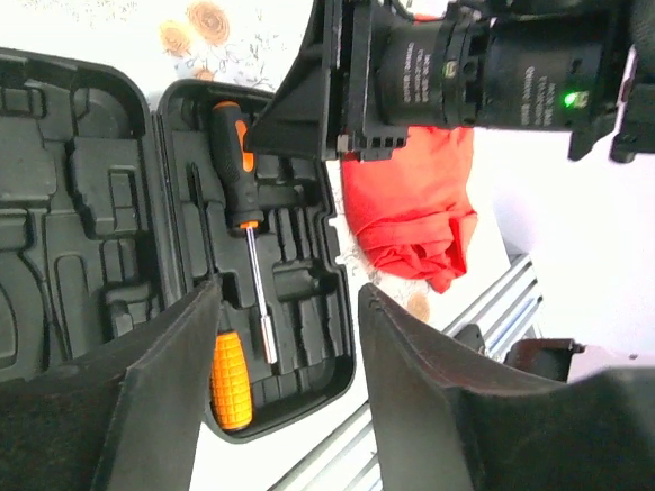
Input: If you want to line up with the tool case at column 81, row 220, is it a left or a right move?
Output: Left, that's it.
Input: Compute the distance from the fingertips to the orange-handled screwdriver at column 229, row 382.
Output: Distance is 16.5 cm.
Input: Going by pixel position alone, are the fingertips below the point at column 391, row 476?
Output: No.
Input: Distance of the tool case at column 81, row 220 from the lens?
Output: That's 26.9 cm.
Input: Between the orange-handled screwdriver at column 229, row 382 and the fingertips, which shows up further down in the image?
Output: The orange-handled screwdriver at column 229, row 382 is further down in the image.
